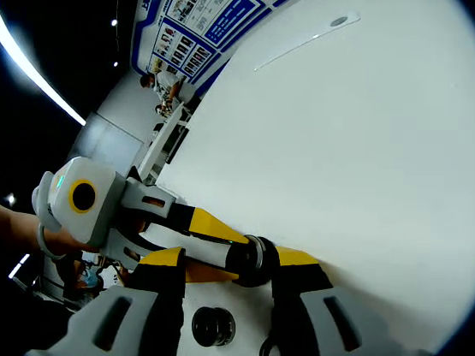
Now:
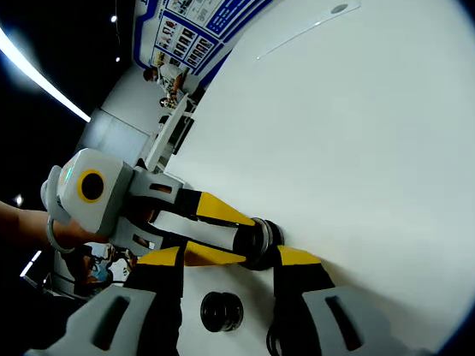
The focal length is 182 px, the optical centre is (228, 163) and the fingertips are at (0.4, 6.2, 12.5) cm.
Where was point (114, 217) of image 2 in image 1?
[105, 228]
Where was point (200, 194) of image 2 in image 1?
[193, 210]
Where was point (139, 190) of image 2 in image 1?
[132, 202]
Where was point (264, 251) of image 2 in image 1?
[258, 268]
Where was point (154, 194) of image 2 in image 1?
[146, 207]
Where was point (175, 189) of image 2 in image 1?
[167, 203]
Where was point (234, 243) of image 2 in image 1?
[227, 260]
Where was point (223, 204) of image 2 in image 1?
[217, 221]
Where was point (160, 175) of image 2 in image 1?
[153, 188]
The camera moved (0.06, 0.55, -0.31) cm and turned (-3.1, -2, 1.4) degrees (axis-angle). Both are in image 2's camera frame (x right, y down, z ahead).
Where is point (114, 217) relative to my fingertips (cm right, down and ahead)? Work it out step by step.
In image 1: (105, 228)
Lens distortion: too large to triangulate
Estimated depth ≈ 13.4 cm
Right of the camera ≈ -10.2 cm
Down from the camera ≈ 4.8 cm
Offset = (right, down, depth) − fingertips = (-10.2, 4.8, 13.4) − (0.4, 6.2, 12.5) = (-10.6, -1.4, 0.9) cm
Would the fingertips close on that exact spot? no
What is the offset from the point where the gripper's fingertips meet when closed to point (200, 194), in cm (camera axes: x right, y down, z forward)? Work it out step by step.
In image 1: (193, 210)
Lens distortion: small
Corrected for the turn = (193, 210) rotated by (3.1, 2, -1.4) degrees = (201, 200)
Shift in y = 200 − 194 = 6 px, too small to triangulate
Estimated depth ≈ 14.3 cm
Right of the camera = (x − centre x) × depth / focal length = (200 − 228) × 14.3 / 182 = -2.2 cm
Down from the camera = (y − centre y) × depth / focal length = (194 − 163) × 14.3 / 182 = 2.4 cm
Offset = (right, down, depth) − fingertips = (-2.2, 2.4, 14.3) − (0.4, 6.2, 12.5) = (-2.6, -3.8, 1.8) cm
Would the fingertips close on that exact spot? no
